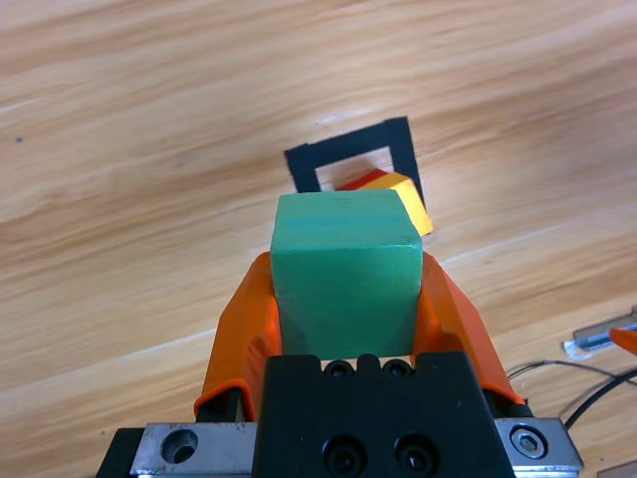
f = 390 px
point (39, 237) distance from lens:
31.3 centimetres
lens-to-green cube seen at (344, 271) distance:
11.1 centimetres
sensor-to-point (137, 435) distance:
7.6 centimetres
point (604, 438) depth:
42.5 centimetres
farther from camera (point (529, 186) vs point (455, 335)):
Point (529, 186)
nearer of point (150, 262) and point (106, 31):
Point (106, 31)
point-to-point distance the green cube seen at (344, 271)–point (529, 186):
29.3 centimetres
